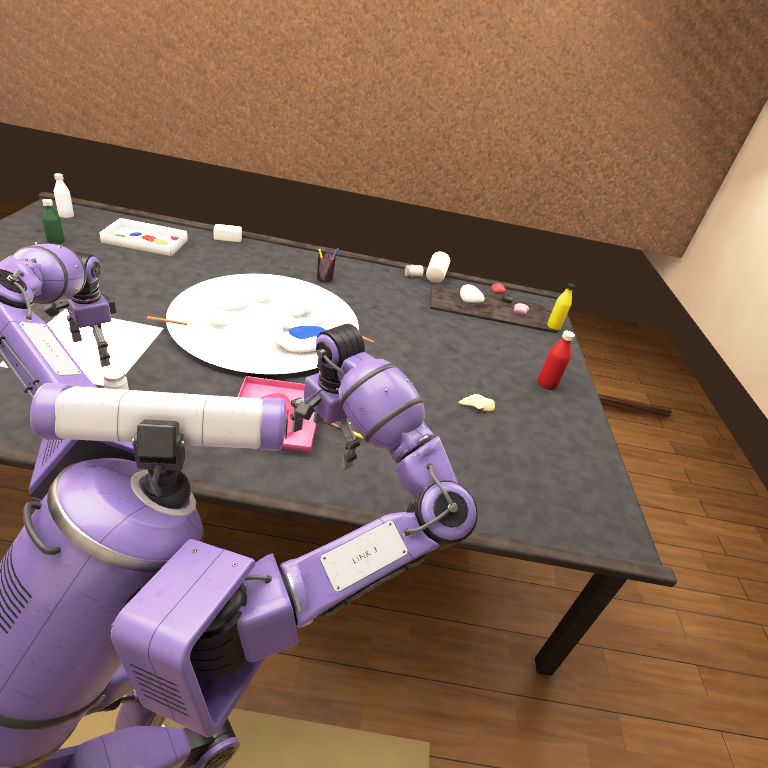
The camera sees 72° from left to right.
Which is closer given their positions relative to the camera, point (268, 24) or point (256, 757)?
point (256, 757)

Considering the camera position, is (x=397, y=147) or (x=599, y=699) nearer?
(x=599, y=699)

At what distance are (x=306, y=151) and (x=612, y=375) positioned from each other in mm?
2354

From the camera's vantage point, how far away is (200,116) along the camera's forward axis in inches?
97.08

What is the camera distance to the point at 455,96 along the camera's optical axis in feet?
7.61

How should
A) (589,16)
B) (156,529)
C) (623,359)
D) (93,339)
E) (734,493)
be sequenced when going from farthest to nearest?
(623,359), (734,493), (589,16), (93,339), (156,529)

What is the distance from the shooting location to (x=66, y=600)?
670 mm

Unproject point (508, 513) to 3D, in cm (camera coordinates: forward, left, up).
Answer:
(141.8, -33.2, -34.6)

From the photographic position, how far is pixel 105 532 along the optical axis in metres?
0.67

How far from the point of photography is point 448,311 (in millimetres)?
2236

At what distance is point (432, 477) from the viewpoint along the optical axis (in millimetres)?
830

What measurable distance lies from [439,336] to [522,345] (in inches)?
13.52

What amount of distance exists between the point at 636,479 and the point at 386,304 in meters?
1.61

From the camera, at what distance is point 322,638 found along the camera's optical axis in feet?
5.96

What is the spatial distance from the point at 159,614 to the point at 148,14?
2.55m

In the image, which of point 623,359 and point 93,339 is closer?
point 93,339

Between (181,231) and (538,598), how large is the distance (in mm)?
2145

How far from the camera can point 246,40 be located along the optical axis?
7.441 ft

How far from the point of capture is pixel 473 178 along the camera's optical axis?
2.52 metres

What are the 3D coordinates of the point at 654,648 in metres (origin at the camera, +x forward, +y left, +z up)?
(1.994, -1.015, -0.992)

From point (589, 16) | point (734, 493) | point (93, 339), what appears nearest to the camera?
point (93, 339)

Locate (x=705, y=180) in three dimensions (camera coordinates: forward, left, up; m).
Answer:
(2.428, -1.469, 0.930)

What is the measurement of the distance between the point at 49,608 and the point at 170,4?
246.8 centimetres
